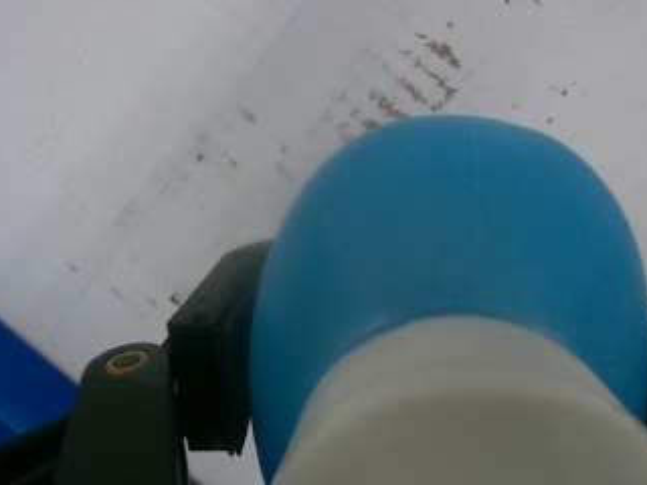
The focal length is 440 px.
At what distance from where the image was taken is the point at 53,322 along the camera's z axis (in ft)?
0.824

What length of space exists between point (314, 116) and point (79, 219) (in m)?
0.134

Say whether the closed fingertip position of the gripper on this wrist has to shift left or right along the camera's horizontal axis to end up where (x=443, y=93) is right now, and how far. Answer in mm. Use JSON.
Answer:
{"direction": "right", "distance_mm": 37}

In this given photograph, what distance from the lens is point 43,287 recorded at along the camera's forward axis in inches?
9.76

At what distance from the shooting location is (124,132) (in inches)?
8.81

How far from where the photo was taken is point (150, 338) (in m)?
0.245

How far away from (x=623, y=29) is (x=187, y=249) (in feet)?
0.749

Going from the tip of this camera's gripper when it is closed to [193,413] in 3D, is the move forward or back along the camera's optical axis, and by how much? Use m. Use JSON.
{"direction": "back", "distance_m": 0.032}

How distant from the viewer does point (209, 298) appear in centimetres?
8.6

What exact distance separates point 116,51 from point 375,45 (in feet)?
0.404

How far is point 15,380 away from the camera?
0.768 ft

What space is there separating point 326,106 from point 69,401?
0.678 ft

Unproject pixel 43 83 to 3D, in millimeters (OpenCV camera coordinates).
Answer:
(-136, -78, 225)

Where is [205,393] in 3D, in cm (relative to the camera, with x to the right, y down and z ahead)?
(-2.1, 2.6, 7.9)

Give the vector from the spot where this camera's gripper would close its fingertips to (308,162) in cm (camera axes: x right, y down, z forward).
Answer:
(-2.6, -4.6, 10.1)

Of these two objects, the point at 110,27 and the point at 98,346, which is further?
the point at 98,346

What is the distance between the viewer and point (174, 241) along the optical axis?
0.760 feet

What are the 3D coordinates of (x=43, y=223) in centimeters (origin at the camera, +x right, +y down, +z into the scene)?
(-14.5, -1.0, 24.0)

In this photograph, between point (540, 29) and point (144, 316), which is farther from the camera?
point (144, 316)

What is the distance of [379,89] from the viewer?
0.201 meters

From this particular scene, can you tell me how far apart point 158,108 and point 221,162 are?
0.130 ft

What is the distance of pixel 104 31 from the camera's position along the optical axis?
0.215m

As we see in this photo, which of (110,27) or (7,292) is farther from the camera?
(7,292)

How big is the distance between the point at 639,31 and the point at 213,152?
20.1 centimetres

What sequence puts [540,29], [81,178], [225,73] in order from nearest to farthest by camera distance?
1. [540,29]
2. [225,73]
3. [81,178]

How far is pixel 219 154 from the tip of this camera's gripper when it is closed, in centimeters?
13.6

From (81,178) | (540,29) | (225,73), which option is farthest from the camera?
(81,178)
